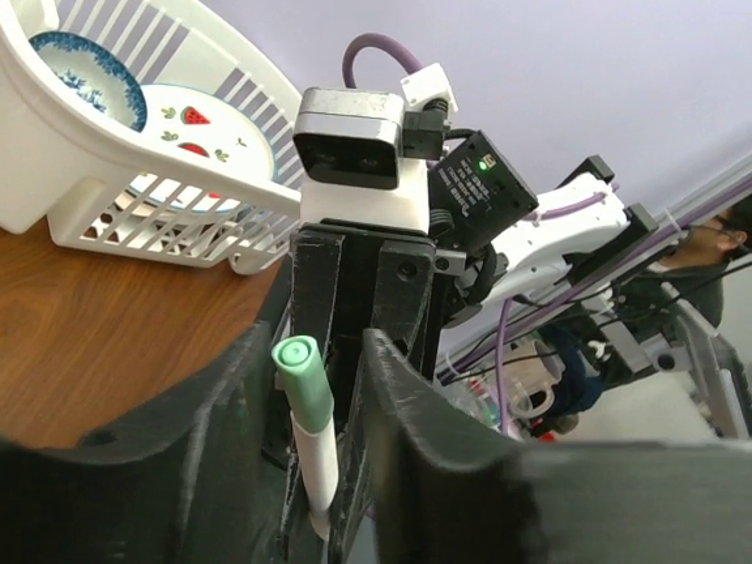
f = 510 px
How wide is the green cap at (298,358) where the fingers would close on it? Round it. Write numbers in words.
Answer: one centimetre
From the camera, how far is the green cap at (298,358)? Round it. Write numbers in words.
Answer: thirteen centimetres
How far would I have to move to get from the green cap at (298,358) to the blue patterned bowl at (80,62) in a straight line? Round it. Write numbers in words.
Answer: fifty-one centimetres
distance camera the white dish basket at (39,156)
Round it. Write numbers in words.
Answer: thirty-six centimetres
